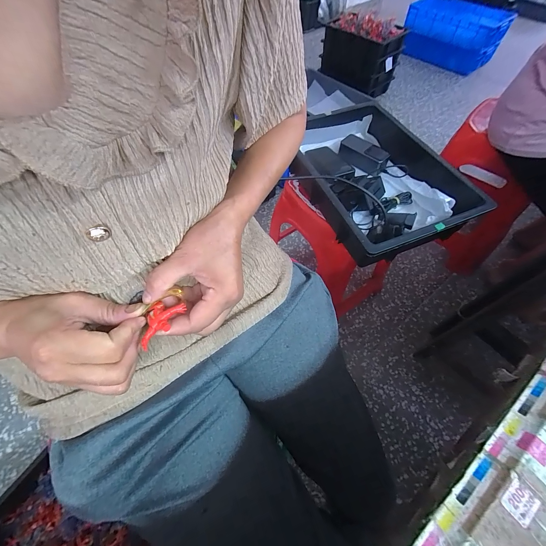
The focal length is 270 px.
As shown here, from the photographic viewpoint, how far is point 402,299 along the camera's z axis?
3.311 feet

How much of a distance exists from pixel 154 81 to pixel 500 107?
99.4 centimetres

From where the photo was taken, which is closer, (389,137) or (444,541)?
(444,541)

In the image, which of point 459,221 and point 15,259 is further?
point 459,221

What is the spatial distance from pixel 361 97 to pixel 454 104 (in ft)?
2.154

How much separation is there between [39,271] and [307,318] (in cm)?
29.3

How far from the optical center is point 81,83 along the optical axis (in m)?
0.133

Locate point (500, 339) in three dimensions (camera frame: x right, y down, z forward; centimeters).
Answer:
(65.3, 19.2, 76.3)

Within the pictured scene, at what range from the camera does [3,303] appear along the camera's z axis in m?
0.222

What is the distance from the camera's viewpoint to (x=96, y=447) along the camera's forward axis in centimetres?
25.6

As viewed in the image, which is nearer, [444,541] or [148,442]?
[444,541]

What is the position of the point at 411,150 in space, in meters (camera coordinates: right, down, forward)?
(0.359, -0.318, 0.687)

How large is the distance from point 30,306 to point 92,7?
8.25 inches

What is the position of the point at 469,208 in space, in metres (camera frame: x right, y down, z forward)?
(0.401, -0.132, 0.540)

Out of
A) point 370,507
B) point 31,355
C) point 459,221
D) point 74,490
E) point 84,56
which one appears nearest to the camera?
point 84,56

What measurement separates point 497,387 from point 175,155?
96.8 cm

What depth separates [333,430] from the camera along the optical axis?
15.28 inches

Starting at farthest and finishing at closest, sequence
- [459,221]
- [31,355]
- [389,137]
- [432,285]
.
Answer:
1. [432,285]
2. [389,137]
3. [459,221]
4. [31,355]

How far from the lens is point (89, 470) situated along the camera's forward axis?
0.253 metres

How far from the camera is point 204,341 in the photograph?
29.7cm

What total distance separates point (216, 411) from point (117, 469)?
0.106 metres

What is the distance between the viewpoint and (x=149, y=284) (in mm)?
236

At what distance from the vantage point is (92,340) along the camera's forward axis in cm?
20.2
